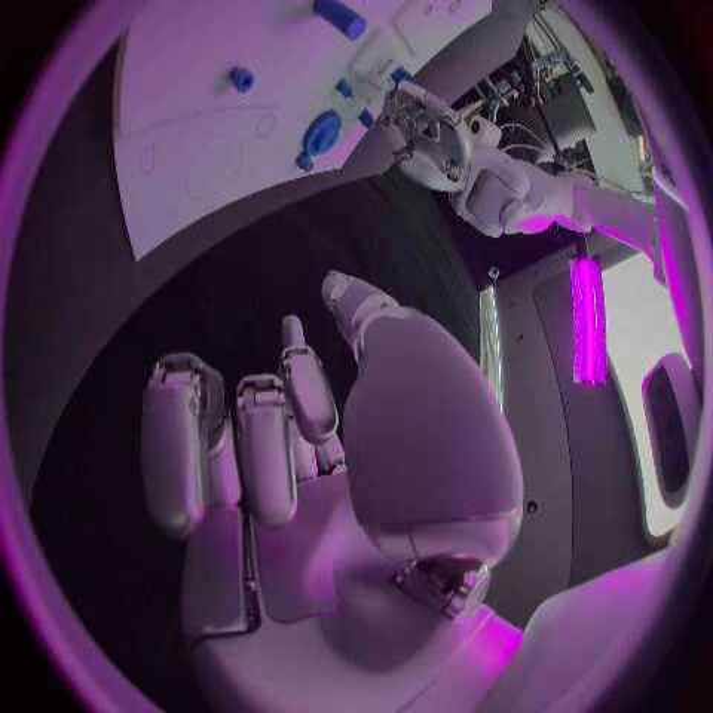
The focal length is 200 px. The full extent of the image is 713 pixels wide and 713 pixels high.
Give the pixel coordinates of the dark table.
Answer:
(225,284)

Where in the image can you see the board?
(193, 89)

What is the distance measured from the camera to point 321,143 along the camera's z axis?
0.21 m
